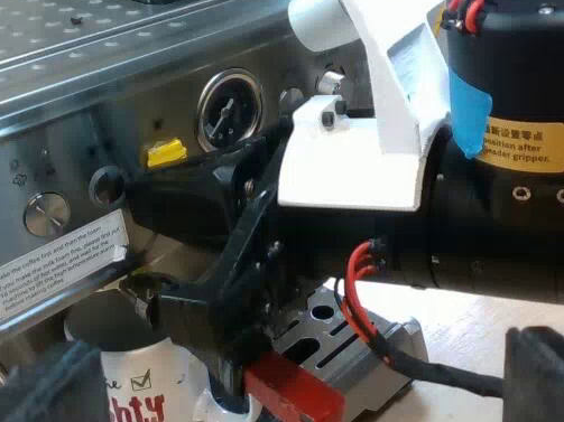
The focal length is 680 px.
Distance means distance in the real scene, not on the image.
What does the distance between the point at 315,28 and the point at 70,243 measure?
0.144 m

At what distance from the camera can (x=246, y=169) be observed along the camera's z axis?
27.6cm

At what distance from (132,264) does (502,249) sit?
18.1 cm

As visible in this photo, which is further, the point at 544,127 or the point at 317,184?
the point at 317,184

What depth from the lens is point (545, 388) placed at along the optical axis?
0.100 metres

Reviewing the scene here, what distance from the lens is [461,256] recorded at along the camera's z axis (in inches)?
9.17

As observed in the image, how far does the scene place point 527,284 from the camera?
22.6 cm

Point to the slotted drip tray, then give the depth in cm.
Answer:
(340, 335), 52.8 cm

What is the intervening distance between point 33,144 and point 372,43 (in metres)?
0.140

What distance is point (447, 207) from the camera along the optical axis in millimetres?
229

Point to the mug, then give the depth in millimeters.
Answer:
(149, 402), 410 millimeters

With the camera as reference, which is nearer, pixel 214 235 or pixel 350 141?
pixel 350 141

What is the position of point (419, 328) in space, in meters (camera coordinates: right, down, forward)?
(0.109, 0.093, 0.536)

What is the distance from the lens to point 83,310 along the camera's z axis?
1.394ft

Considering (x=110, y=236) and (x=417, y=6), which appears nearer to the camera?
(x=417, y=6)

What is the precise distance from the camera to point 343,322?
54.2 centimetres

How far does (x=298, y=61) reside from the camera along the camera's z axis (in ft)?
1.213

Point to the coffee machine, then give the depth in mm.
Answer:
[20, 94], 265 mm

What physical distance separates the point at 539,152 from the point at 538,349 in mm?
105

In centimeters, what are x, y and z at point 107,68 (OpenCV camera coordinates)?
(-7.3, -6.0, 28.9)
